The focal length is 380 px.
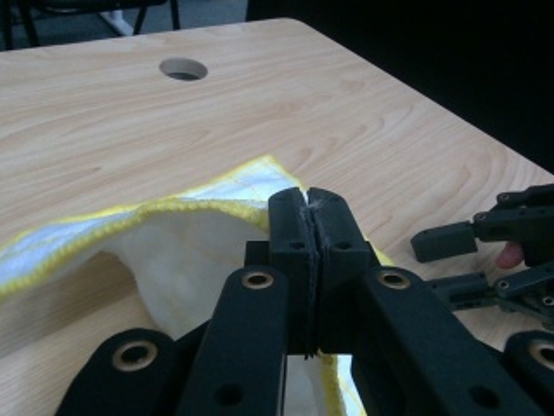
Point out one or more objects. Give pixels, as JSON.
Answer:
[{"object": "cloth", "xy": [75, 248]}]

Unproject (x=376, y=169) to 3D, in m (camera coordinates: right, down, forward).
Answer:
(0.090, -0.035, 0.342)

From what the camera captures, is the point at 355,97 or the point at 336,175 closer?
the point at 336,175

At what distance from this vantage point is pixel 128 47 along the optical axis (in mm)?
402

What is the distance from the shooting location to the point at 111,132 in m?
0.30

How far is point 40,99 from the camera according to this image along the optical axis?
0.31 metres

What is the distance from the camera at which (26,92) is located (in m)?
0.31

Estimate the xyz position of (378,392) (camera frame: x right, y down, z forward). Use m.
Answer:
(0.019, 0.034, 0.070)

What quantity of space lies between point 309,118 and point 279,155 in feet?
0.24

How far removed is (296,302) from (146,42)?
16.67 inches

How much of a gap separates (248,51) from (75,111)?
0.23 metres

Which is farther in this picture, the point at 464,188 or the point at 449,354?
the point at 464,188

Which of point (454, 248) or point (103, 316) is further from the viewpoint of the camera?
point (454, 248)

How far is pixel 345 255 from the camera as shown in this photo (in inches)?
3.08

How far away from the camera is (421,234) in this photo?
0.870 ft

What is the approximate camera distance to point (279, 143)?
339 mm

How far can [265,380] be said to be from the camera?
0.165 feet

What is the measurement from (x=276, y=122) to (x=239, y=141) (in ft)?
0.17
